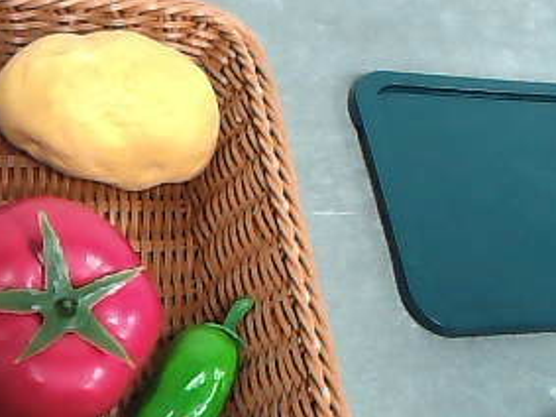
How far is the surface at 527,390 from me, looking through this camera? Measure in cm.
Approximately 43.9 cm

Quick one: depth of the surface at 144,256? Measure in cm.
Approximately 39.9 cm

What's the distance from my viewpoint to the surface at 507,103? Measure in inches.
Approximately 21.2 in

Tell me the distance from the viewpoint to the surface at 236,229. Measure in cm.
Approximately 39.0 cm

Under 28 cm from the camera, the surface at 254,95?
No

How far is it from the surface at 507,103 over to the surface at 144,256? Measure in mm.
Approximately 258 mm

